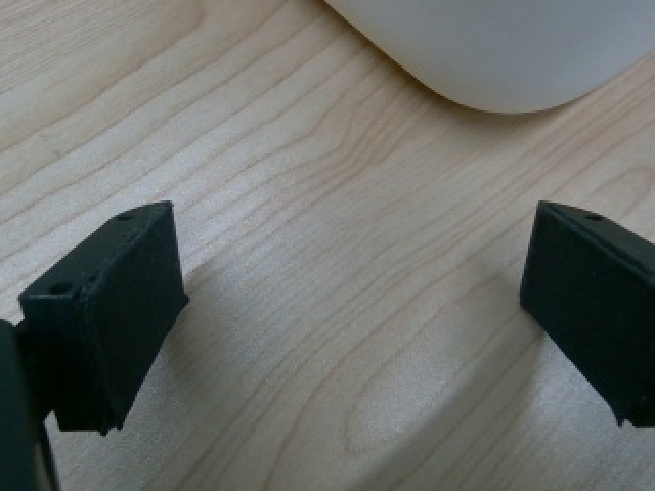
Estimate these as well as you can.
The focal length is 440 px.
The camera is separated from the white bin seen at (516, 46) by 4 in.
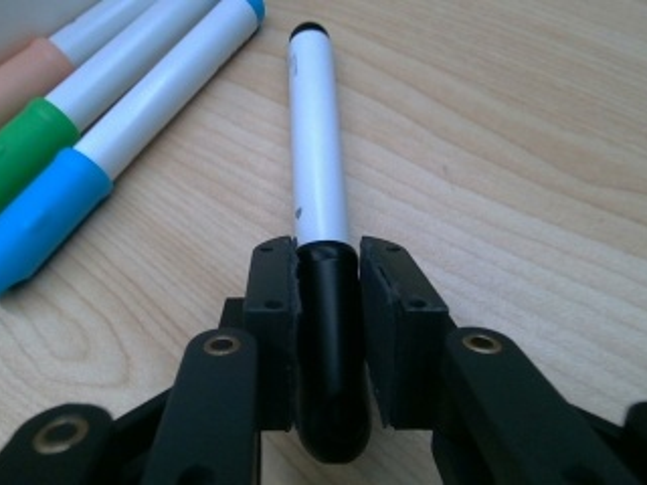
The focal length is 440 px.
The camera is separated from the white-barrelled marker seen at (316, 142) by 4 in.
